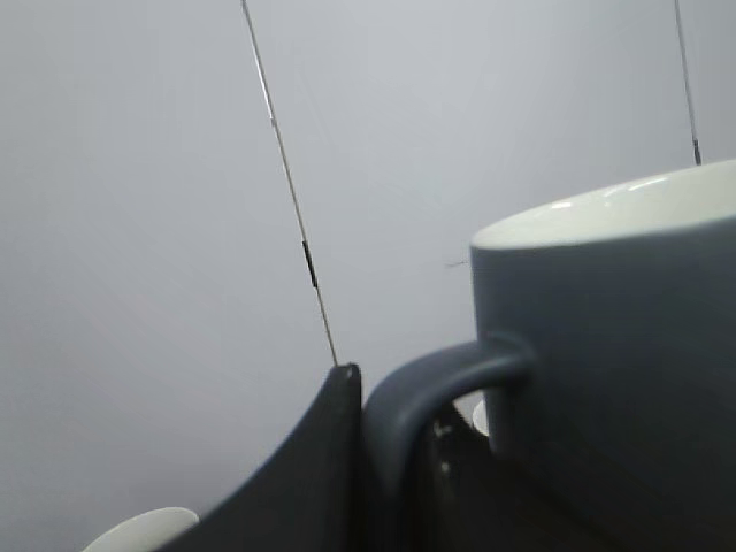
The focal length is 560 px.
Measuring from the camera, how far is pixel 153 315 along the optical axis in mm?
464

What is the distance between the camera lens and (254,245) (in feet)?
1.566

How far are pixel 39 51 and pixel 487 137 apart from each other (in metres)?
0.370

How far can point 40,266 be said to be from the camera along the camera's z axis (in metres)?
0.441

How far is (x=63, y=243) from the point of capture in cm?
44.4

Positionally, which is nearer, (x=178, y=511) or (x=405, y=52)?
(x=178, y=511)

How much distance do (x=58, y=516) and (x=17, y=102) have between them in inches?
12.84

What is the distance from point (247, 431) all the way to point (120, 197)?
222 millimetres

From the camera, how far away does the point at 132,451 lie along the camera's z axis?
46.9 cm

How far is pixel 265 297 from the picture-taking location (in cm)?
48.3

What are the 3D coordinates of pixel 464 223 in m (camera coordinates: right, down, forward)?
(0.088, -0.030, 0.520)

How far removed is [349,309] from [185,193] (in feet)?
0.555

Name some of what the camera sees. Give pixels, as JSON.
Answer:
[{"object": "gray cup", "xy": [621, 380]}]

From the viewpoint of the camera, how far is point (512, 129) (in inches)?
20.73

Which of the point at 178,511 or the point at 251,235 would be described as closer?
the point at 178,511

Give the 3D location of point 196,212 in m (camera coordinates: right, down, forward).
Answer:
(-0.141, -0.036, 0.464)

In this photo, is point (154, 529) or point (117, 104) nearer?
point (154, 529)

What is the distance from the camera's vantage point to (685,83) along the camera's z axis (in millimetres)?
578
